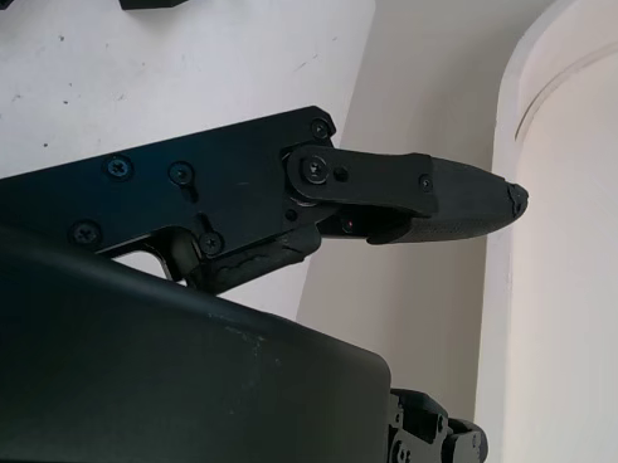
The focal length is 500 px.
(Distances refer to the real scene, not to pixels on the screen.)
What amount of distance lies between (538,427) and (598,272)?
285 mm

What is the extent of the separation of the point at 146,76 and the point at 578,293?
0.761 m

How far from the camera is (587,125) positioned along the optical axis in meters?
0.946

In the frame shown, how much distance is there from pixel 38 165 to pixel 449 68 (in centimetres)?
101.4

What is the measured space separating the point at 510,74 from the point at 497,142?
143mm

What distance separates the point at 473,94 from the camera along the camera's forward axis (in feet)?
3.518

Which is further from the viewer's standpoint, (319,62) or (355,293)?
(355,293)

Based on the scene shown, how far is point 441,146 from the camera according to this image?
105.4 cm

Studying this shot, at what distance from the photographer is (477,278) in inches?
35.32

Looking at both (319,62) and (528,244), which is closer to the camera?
(319,62)

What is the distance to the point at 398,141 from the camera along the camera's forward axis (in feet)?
3.604

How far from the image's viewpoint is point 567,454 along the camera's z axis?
0.715m

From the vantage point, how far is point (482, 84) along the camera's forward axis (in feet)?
3.520

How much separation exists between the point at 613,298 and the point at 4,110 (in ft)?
2.830

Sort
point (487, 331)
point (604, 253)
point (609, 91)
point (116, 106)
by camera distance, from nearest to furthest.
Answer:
point (116, 106), point (487, 331), point (604, 253), point (609, 91)

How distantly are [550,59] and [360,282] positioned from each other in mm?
588

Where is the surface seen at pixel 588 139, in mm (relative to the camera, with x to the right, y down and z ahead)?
(553, -184, 932)

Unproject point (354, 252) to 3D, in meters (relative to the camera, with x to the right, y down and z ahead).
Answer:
(0.094, 0.043, 1.011)

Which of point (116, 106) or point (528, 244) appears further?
point (528, 244)

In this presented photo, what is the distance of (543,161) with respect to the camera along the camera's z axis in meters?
0.948

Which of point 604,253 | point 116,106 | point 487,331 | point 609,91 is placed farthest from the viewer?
point 609,91

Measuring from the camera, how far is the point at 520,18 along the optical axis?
109.1cm

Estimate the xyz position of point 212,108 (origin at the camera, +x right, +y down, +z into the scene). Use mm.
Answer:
(-86, -110, 452)
